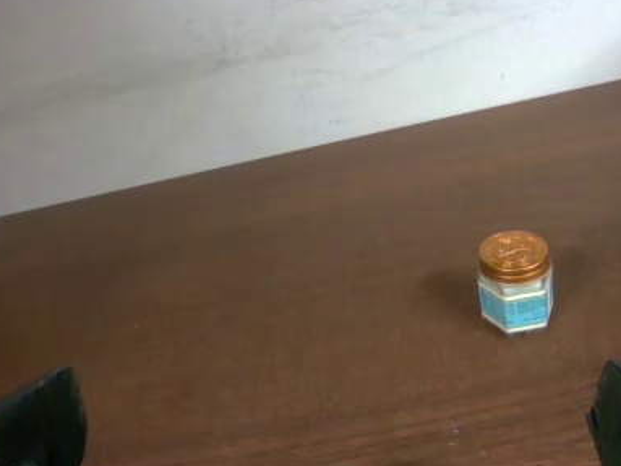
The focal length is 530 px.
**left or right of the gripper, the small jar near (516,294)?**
right

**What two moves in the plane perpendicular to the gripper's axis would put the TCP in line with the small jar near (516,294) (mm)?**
99 mm right, 105 mm down

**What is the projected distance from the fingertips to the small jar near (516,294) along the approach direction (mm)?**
177 mm

